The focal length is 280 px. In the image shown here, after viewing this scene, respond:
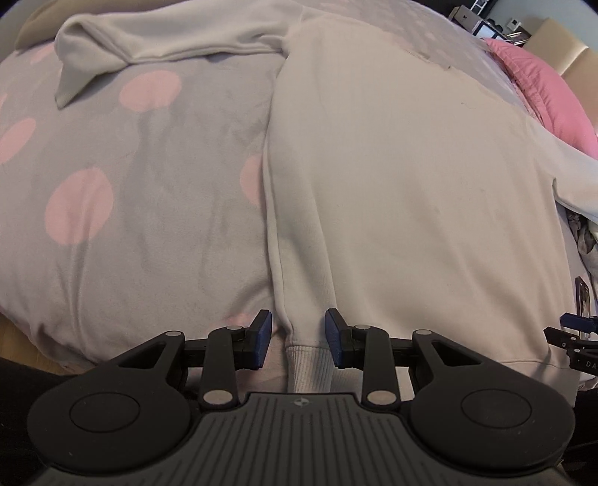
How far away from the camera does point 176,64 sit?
0.26 meters

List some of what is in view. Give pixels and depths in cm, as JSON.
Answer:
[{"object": "polka-dot bed", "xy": [141, 209], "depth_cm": 19.2}, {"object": "dotted bedspread", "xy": [130, 194], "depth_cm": 19.4}]

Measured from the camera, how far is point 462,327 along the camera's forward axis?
0.674ft

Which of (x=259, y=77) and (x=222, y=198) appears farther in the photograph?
(x=259, y=77)

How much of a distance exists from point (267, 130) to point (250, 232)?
109 mm

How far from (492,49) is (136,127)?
4.921ft

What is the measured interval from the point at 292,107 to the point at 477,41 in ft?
4.97

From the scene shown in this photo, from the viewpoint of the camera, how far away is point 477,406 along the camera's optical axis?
50 millimetres

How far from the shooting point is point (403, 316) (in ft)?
0.65

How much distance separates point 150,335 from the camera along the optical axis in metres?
0.16

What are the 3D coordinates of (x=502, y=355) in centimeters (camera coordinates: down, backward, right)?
(10.0, -20.3, 19.4)

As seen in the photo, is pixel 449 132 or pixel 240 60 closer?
pixel 240 60

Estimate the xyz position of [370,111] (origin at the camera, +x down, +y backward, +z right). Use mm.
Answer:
(-168, -299, 85)

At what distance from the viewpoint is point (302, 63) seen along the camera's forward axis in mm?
314

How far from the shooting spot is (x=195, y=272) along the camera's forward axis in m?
0.18

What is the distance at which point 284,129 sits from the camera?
245 mm

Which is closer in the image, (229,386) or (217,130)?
(229,386)

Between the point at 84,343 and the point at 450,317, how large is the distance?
286 millimetres
